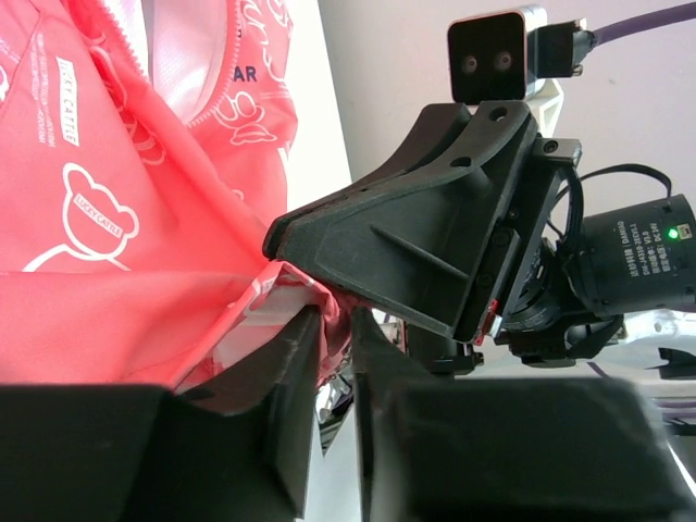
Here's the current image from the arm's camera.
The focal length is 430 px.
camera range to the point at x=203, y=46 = 0.34 m
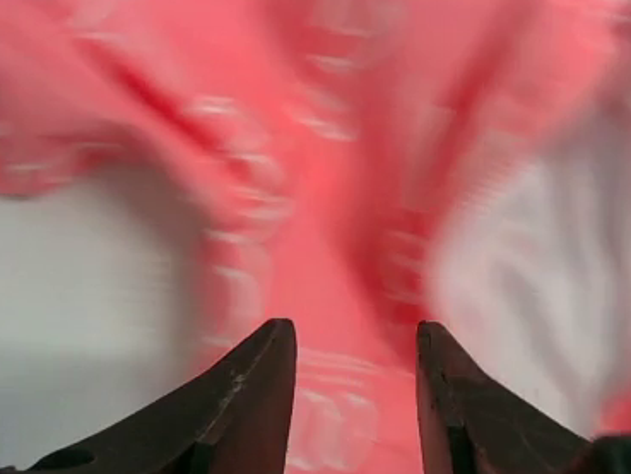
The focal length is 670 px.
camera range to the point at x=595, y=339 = 0.30 m
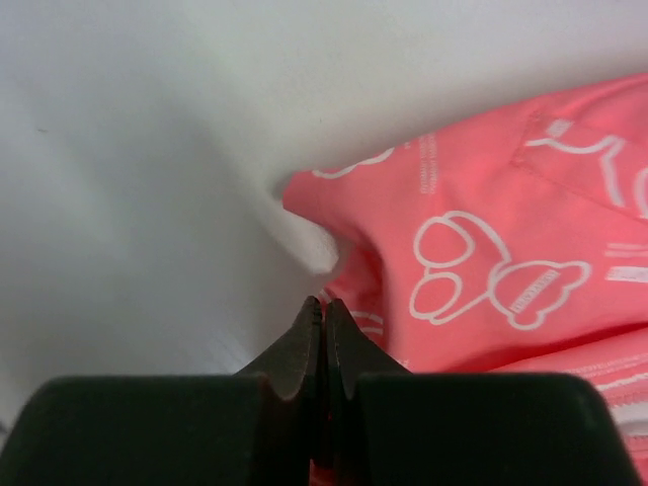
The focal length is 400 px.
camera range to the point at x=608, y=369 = 0.16 m
